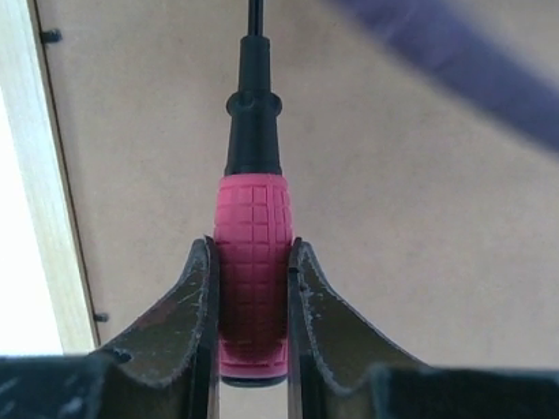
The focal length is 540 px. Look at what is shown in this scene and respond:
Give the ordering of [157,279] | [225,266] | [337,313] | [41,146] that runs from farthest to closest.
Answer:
[157,279], [41,146], [225,266], [337,313]

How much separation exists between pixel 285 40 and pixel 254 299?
0.128 m

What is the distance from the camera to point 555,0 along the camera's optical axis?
0.682 feet

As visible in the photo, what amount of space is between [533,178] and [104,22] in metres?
0.202

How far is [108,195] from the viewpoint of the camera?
0.736ft

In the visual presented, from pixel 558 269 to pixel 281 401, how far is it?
0.942 feet

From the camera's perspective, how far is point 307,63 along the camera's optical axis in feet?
0.678

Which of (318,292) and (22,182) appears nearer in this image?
(318,292)

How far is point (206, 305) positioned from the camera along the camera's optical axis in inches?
3.89

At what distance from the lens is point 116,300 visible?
255 mm

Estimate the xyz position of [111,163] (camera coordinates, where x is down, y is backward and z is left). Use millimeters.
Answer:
(-19, -217, 69)

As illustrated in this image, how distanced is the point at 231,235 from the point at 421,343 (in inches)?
8.20

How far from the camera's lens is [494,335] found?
1.011 feet

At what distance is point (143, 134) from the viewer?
0.696 ft

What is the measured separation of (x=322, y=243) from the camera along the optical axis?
0.836ft

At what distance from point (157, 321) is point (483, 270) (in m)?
0.230

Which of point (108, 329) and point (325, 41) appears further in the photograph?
point (108, 329)

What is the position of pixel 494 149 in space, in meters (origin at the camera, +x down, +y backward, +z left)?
(-0.027, -0.241, -0.097)

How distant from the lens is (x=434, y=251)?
0.881 ft

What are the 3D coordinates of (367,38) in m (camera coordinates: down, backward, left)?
(-0.066, -0.205, -0.034)

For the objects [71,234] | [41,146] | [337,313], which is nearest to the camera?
[337,313]

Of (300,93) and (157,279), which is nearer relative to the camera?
(300,93)

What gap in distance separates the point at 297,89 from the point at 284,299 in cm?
12.8
